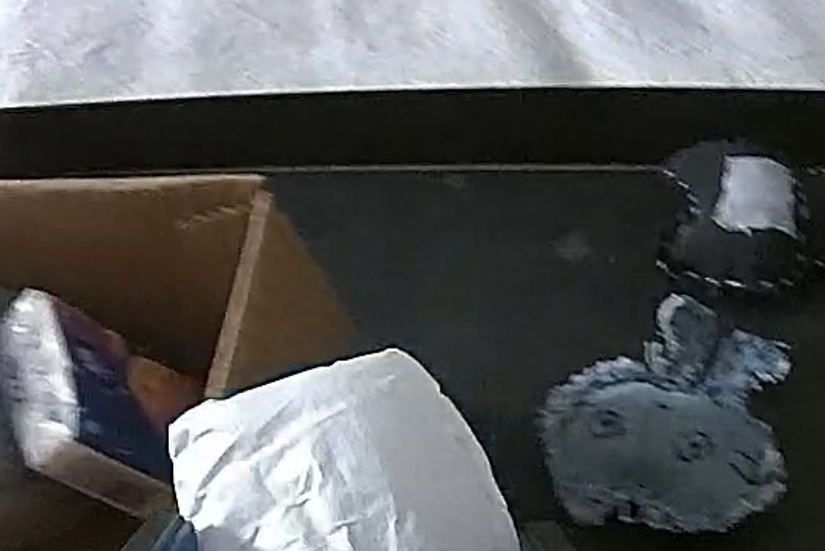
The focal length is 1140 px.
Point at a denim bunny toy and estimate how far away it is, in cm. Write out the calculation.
Pixel: (660, 444)
Endpoints: (540, 410), (756, 416)
Size in the image = sqrt((756 - 540)^2 + (416 - 410)^2) = 216 px
Physical size: about 5.6 cm
Distance from the camera = focal length * physical size / size in the image = 1140 * 5.6 / 216 = 29.6 cm
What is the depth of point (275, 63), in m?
0.436
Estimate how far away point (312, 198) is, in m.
0.370
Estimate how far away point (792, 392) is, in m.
0.288
